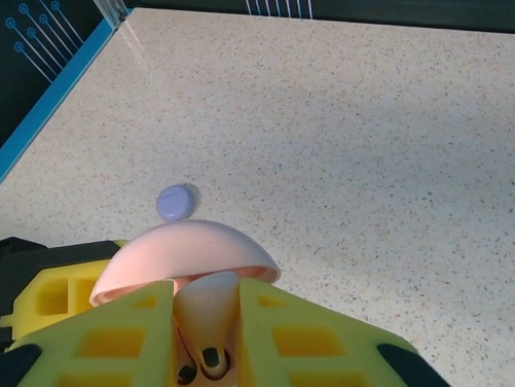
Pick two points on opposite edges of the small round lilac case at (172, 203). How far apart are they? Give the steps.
True span: about 5.1 cm
Edge pixels: (156, 203), (195, 203)
Apparent span = 195 - 156 = 39 px
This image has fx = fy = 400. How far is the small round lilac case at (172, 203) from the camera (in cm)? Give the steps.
Distance from the camera = focal length * true span / apparent span = 400 * 5.1 / 39 = 52.3 cm
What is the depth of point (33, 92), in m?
0.770
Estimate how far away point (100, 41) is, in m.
0.825
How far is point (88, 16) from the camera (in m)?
0.837
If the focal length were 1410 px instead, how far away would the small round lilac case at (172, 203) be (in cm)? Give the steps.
Distance from the camera = focal length * true span / apparent span = 1410 * 5.1 / 39 = 184.4 cm
